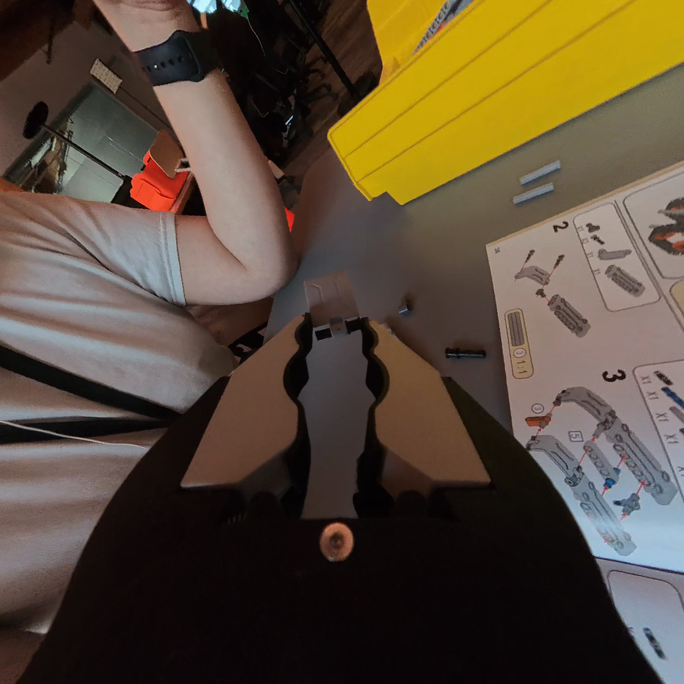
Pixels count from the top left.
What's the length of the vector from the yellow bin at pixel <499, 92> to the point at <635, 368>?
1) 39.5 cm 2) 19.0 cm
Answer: 2)
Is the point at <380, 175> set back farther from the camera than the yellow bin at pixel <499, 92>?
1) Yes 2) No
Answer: 1)
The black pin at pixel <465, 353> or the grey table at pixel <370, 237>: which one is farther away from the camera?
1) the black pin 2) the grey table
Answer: 2)
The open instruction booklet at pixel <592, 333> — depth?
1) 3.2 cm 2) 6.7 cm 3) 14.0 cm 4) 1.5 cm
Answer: 3)
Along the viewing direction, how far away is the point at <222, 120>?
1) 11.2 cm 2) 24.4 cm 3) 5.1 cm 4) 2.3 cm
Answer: 2)
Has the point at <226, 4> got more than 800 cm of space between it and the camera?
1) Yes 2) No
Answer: 2)
